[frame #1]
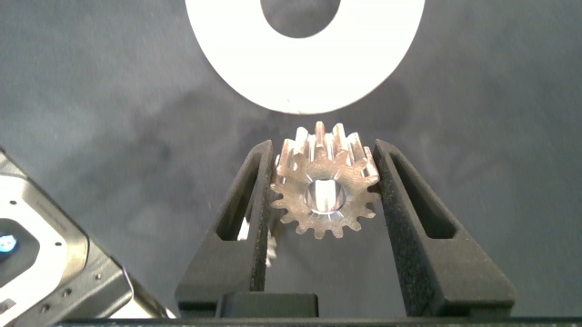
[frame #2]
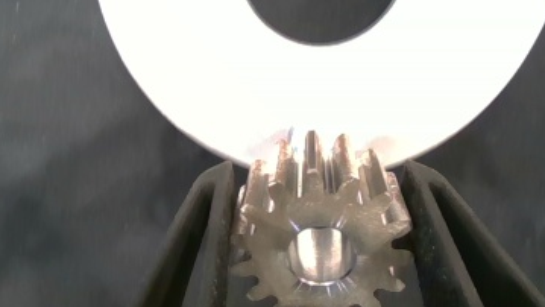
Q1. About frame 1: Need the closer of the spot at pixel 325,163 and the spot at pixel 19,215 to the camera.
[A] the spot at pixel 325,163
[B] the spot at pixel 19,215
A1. A

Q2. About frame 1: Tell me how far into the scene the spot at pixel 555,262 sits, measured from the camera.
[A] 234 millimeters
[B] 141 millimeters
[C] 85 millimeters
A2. A

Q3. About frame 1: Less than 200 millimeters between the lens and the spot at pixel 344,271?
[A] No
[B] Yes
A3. A

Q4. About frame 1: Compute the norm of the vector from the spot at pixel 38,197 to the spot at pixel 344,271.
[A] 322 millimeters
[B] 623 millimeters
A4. A

